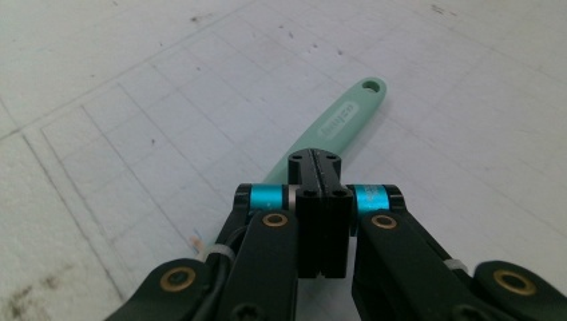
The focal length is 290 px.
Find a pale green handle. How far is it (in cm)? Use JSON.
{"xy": [329, 135], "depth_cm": 10.7}
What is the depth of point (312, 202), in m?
0.074
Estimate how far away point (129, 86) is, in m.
0.145
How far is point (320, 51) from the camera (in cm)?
15.7
